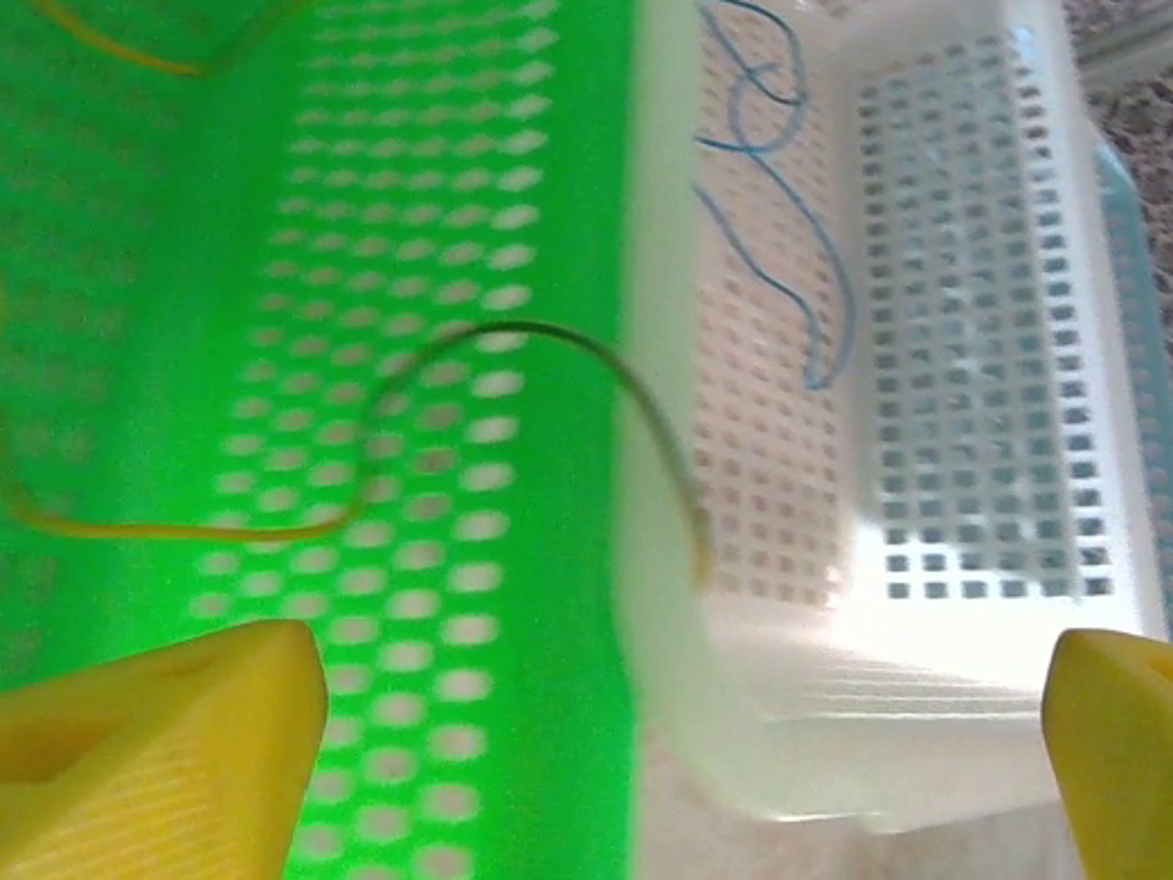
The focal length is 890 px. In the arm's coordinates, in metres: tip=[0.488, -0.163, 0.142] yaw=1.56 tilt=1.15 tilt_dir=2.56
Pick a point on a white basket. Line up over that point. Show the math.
White basket: at (928, 514)
Spot straight below the gripper: (421, 683)
Offset right in the picture ~ 0.246 m
Offset up in the picture ~ 0.075 m
Picture right, in the arm's axes = (cos(yaw), sin(yaw)) = (cos(1.56), sin(1.56)) = (0.011, 1.000)
Picture up, in the arm's axes = (-sin(yaw), cos(yaw)) = (-1.000, 0.011)
Move = offset right * picture right + offset up * picture up = 0.246 * (0.011, 1.000) + 0.075 * (-1.000, 0.011) = (-0.072, 0.247) m
Goal = tip + move = (0.488, -0.163) + (-0.072, 0.247) = (0.416, 0.084) m
Distance to move = sqrt((-0.072)**2 + 0.247**2) = 0.257 m
Lined up before moving (within 0.02 m)? 0.257 >= 0.02, so no
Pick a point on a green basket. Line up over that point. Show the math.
Green basket: at (224, 250)
Spot straight below the gripper: (421, 683)
Offset right in the picture ~ -0.016 m
Offset up in the picture ~ 0.084 m
Picture right, in the arm's axes = (cos(yaw), sin(yaw)) = (cos(1.56), sin(1.56)) = (0.011, 1.000)
Picture up, in the arm's axes = (-sin(yaw), cos(yaw)) = (-1.000, 0.011)
Move = offset right * picture right + offset up * picture up = -0.016 * (0.011, 1.000) + 0.084 * (-1.000, 0.011) = (-0.084, -0.015) m
Goal = tip + move = (0.488, -0.163) + (-0.084, -0.015) = (0.404, -0.178) m
Distance to move = sqrt((-0.084)**2 + (-0.015)**2) = 0.085 m
Lined up before moving (within 0.02 m)? 0.085 >= 0.02, so no
